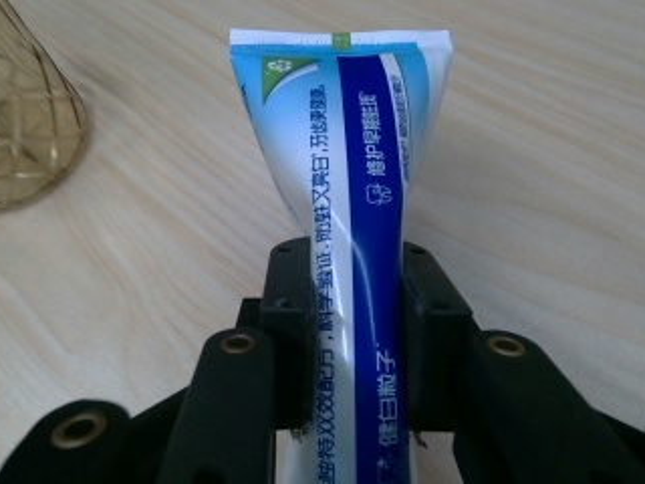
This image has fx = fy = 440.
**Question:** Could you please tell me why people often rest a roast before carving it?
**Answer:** Resting a roast helps it keep more of its juices when it is carved.

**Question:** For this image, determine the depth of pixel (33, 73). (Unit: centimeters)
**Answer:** 15.6

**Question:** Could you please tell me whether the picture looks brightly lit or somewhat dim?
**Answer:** Somewhat dim

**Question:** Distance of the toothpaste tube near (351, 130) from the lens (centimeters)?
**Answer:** 8.7

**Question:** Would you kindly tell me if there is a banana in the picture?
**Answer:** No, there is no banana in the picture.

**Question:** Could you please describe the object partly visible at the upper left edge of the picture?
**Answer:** A translucent amber patterned container

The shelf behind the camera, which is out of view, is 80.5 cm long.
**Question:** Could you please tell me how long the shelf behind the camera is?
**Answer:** The shelf behind the camera is 80.5 cm long.

